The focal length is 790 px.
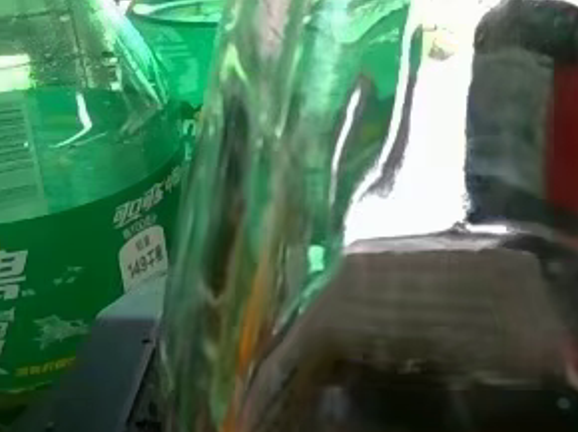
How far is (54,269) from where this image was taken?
12.6 centimetres

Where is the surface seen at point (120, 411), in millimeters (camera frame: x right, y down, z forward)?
(-14, 16, 67)

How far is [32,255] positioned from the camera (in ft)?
0.41

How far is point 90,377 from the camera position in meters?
0.07

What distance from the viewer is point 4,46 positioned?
0.407 feet

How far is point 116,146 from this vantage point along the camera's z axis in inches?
5.15

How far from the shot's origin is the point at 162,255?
0.452 ft

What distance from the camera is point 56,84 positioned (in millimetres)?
127

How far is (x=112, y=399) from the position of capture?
0.224ft

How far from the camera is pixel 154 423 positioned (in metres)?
0.07
